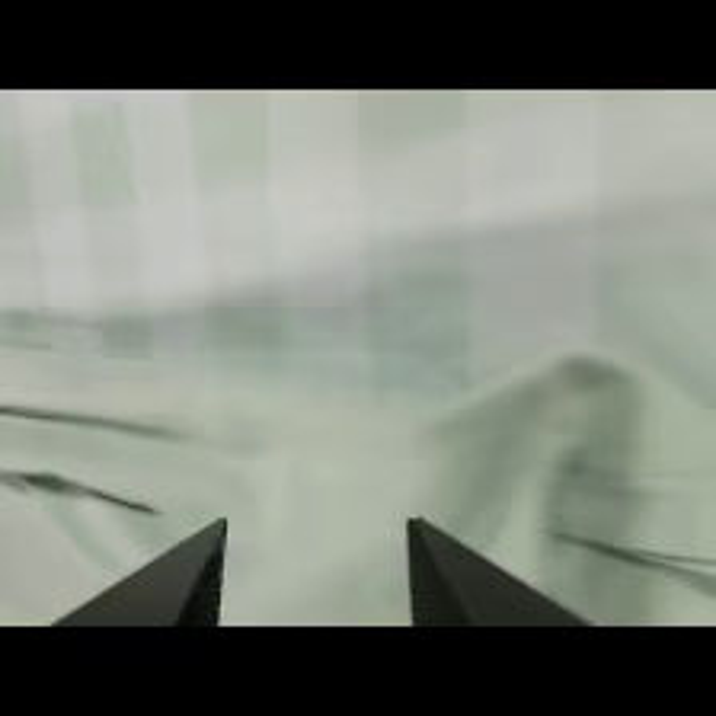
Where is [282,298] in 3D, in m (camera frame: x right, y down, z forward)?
(-0.011, -0.039, 0.286)

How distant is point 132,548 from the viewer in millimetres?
381

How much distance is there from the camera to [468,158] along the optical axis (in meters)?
0.23

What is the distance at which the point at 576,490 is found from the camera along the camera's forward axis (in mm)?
228

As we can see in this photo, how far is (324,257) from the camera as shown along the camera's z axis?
0.27 metres

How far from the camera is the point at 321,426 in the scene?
287 millimetres

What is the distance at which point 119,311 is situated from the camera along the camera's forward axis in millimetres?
351

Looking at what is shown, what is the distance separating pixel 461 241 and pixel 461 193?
1.5 cm

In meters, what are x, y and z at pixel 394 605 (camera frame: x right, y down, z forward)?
(0.032, 0.080, 0.282)

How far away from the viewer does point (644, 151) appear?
7.73 inches

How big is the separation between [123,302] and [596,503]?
229 millimetres

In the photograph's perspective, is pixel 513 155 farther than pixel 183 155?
No

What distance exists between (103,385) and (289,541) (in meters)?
0.13

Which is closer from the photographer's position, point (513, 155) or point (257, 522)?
point (513, 155)

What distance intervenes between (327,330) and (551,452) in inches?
3.66

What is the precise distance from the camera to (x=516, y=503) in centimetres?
24.2

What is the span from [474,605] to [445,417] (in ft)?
0.37

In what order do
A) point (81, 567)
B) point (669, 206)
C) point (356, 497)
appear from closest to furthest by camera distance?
point (669, 206) → point (356, 497) → point (81, 567)

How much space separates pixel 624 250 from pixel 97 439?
27.4cm

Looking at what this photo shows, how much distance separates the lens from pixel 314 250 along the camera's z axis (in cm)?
27.2

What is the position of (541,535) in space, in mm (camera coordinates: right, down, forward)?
(75, 45, 238)

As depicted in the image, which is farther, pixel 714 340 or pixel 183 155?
pixel 183 155

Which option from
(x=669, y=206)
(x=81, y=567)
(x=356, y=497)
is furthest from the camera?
(x=81, y=567)
